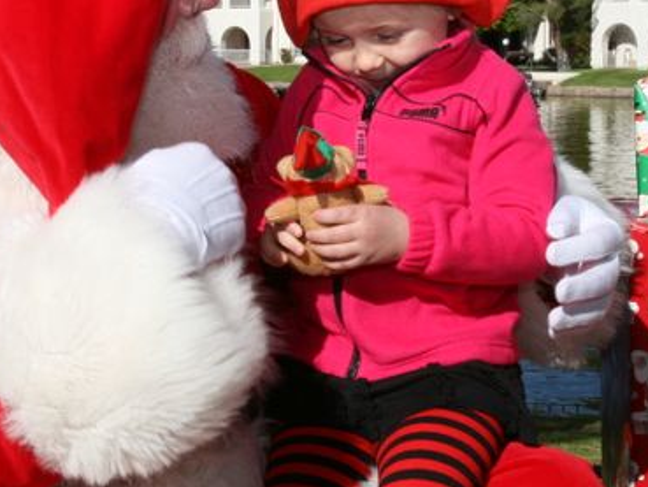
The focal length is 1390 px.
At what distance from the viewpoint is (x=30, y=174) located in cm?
178

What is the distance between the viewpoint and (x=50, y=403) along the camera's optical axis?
164cm

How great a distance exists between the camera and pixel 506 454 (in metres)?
2.09

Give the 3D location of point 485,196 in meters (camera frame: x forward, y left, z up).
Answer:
(2.16, -0.25, 0.07)

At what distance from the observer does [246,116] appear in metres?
2.14

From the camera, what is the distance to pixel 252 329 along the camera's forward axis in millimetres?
1752

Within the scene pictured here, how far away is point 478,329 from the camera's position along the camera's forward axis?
6.95 ft

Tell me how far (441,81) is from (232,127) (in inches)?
14.1

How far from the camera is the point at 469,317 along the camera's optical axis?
2.13 metres

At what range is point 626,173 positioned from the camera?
657 inches

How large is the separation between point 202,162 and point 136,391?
342 mm

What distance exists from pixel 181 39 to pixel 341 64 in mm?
365

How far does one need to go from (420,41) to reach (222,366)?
77 cm

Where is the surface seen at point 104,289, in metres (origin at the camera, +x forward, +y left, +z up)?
(1.63, 0.26, -0.05)

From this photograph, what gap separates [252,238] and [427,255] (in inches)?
10.9

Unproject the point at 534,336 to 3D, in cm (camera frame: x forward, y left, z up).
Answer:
(227, -35, -15)

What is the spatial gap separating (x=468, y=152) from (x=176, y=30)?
1.73ft

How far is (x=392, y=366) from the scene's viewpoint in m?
2.10
